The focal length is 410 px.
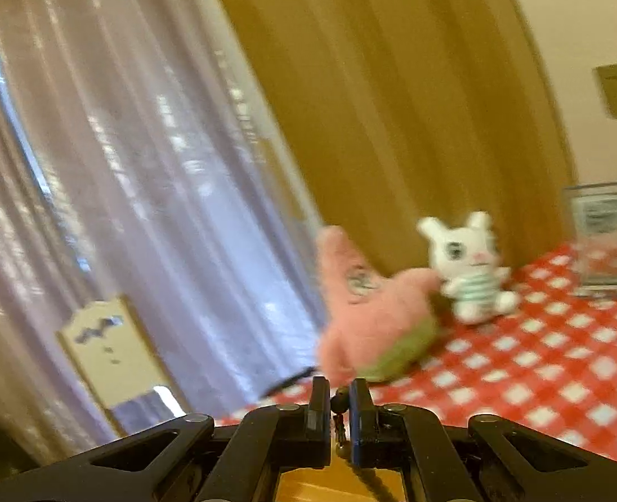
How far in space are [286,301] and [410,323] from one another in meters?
1.014

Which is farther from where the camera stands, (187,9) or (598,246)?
(187,9)

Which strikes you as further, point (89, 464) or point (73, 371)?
point (73, 371)

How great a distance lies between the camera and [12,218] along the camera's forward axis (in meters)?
1.330

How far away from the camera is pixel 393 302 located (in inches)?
23.40

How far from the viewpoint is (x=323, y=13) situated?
589 mm

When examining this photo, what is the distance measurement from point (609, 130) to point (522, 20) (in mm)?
259

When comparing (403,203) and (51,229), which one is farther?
(51,229)

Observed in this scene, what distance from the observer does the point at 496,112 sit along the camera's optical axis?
0.658m

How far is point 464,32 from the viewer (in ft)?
2.033

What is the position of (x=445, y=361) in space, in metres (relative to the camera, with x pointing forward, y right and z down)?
(0.599, 0.206, 0.165)

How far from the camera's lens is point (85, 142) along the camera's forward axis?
1337mm

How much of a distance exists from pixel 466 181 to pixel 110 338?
1.328 m

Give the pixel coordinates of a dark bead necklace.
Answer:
(339, 404)

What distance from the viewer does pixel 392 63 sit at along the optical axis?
62.0 cm

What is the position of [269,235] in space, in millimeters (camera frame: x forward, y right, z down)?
(1510, -138, -57)

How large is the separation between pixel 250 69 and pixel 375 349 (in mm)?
456

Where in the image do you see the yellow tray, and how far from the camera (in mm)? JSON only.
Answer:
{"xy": [339, 486], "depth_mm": 428}

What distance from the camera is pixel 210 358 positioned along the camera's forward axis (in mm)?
1572
